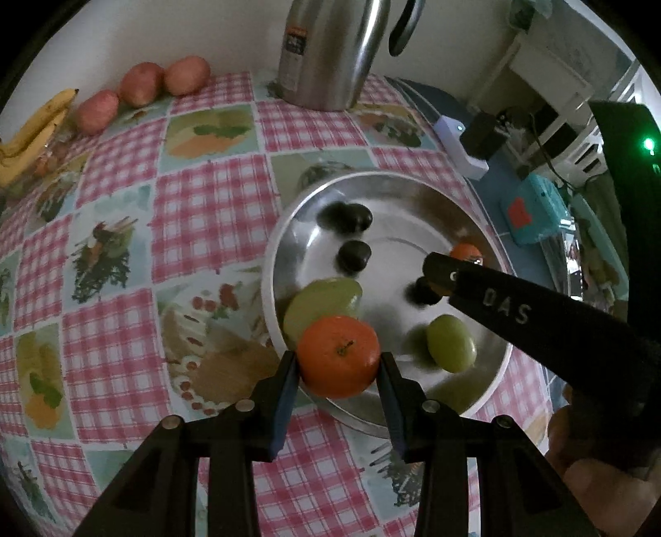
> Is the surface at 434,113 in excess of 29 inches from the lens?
no
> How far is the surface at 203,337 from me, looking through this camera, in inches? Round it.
7 inches
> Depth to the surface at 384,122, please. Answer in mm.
300 millimeters
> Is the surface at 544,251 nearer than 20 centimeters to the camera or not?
no
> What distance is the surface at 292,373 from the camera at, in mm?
104 millimeters
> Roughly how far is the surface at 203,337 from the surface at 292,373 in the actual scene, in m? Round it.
0.11 meters
